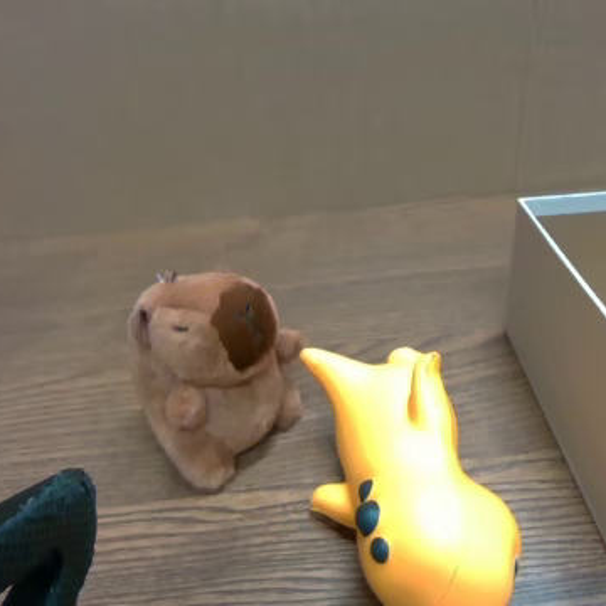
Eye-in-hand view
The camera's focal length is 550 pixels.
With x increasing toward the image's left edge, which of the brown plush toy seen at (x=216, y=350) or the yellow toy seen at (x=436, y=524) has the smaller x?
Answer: The yellow toy
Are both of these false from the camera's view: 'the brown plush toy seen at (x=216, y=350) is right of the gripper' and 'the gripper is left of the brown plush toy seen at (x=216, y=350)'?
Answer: Yes
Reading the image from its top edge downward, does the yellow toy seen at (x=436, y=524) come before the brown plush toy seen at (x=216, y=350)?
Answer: No
